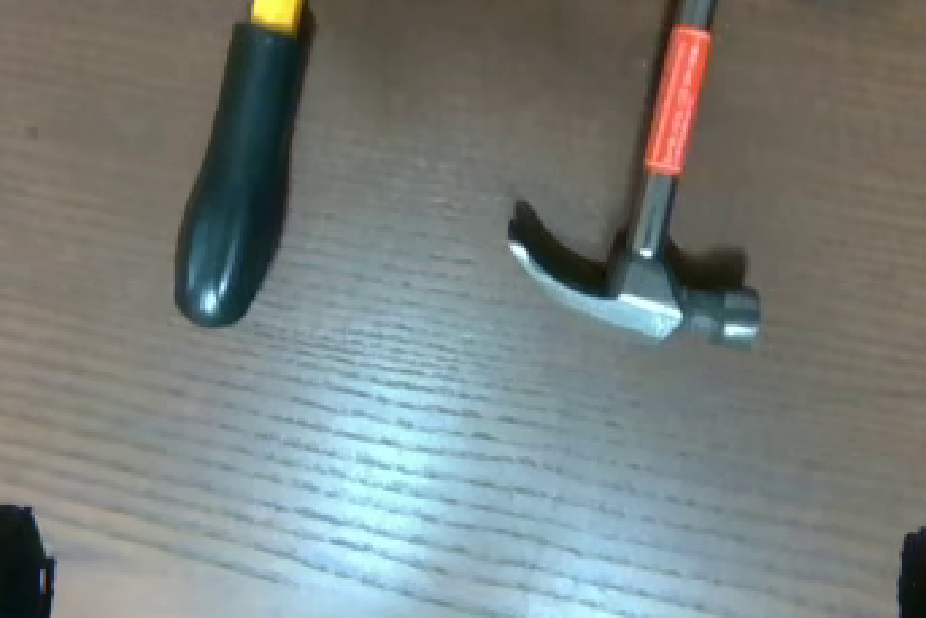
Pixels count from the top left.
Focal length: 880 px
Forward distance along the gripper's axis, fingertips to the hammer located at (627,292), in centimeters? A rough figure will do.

12 cm or so.

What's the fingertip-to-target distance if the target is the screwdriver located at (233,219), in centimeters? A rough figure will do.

Roughly 14 cm.

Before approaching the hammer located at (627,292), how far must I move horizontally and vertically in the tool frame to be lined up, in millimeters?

It's 38 mm to the right and 33 mm down in the gripper's frame.

